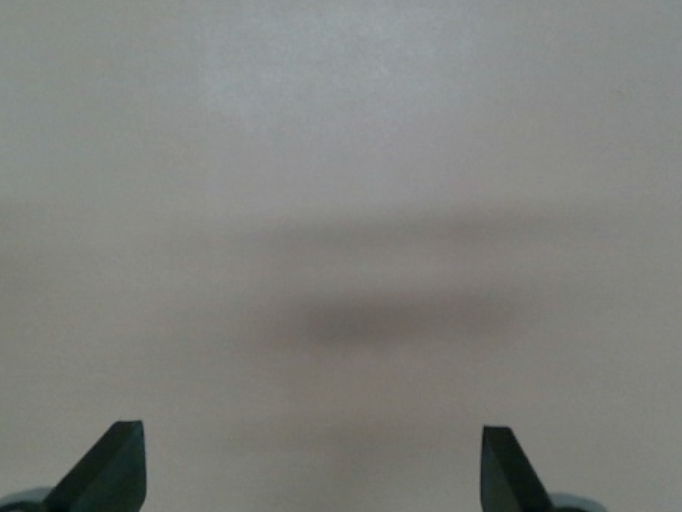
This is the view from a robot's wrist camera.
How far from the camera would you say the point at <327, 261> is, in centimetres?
54.4 centimetres
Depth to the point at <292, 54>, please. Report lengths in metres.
0.504 metres
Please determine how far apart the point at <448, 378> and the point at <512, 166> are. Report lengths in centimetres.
21.3 centimetres
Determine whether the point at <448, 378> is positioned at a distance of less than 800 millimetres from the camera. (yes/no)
yes
